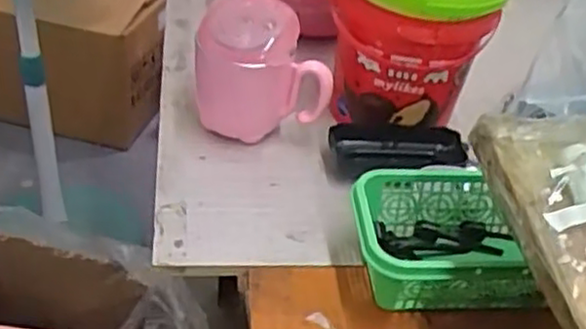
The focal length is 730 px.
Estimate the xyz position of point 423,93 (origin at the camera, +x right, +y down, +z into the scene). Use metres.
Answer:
(0.105, -0.057, 0.585)

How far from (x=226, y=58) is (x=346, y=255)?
0.568 feet

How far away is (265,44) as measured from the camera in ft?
1.81

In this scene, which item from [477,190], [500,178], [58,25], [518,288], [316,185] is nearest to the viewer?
[500,178]

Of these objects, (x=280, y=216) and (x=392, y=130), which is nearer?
(x=280, y=216)

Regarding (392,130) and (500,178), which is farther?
(392,130)

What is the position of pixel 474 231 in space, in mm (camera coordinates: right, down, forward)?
(131, 48, 525)

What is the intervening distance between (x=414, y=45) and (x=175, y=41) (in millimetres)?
279

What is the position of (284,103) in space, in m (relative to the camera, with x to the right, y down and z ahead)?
(-0.007, -0.049, 0.590)

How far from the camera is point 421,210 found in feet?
1.70

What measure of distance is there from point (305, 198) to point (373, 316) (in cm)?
12.1

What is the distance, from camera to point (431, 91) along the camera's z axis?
0.58 meters

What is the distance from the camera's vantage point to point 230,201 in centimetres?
54.7

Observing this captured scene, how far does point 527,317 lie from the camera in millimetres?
475

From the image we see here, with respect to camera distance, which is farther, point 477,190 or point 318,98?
point 318,98

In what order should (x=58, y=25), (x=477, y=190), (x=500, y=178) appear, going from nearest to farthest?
1. (x=500, y=178)
2. (x=477, y=190)
3. (x=58, y=25)

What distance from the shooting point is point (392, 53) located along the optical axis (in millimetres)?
558

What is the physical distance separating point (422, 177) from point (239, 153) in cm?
16.2

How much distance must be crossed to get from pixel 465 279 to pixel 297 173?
0.18 meters

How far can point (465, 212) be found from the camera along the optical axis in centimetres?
52.4

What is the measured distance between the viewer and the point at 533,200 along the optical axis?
36.6 cm

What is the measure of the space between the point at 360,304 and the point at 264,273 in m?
0.07

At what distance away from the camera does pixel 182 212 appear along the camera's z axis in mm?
538
